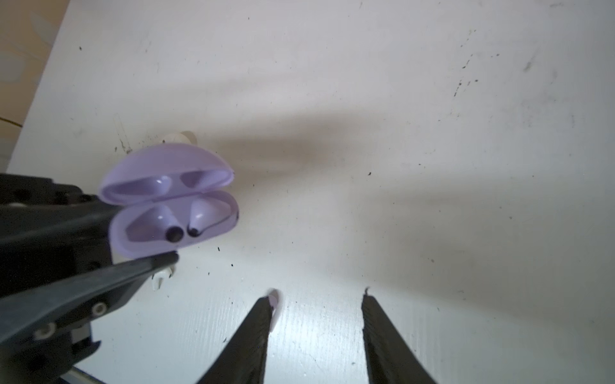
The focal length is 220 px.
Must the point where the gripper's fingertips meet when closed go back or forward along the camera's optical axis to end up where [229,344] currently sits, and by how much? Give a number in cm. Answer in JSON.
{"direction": "back", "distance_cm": 2.8}

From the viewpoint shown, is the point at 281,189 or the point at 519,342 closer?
the point at 519,342

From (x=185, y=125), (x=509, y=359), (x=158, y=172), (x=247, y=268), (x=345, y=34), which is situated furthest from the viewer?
(x=185, y=125)

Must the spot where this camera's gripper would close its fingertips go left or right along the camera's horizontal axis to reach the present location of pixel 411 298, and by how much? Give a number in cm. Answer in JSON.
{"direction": "right", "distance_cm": 7.8}

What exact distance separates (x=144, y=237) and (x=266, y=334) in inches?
2.42

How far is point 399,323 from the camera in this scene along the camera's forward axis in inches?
6.75

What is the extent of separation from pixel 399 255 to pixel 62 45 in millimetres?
737

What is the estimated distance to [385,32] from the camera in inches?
9.04

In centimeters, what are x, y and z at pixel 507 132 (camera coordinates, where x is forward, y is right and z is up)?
(17.6, 15.7, 4.1)

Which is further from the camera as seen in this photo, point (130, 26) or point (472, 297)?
point (130, 26)

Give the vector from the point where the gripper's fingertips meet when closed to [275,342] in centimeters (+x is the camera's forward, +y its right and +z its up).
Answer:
(10.3, -3.5, -8.4)

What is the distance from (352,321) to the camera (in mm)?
182

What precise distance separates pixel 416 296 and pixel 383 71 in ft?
0.65

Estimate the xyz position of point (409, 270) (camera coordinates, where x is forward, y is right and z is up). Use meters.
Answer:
(0.177, 0.077, -0.065)

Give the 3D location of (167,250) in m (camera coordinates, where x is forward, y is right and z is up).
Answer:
(0.090, -0.062, -0.025)

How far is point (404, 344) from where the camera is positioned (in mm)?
68

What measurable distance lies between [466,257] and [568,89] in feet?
0.49

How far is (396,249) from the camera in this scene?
0.18 m

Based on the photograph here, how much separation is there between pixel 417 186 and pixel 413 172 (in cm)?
1.3

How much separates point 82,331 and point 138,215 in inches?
4.18

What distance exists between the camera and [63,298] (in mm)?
84

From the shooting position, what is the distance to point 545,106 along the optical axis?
0.17 m

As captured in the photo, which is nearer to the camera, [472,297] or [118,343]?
[472,297]

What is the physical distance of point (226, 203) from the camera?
0.342 ft

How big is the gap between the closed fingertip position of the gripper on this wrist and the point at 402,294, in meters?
0.11

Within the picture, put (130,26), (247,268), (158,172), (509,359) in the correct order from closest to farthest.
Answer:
(158,172) → (509,359) → (247,268) → (130,26)

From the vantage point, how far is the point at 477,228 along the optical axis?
0.17m
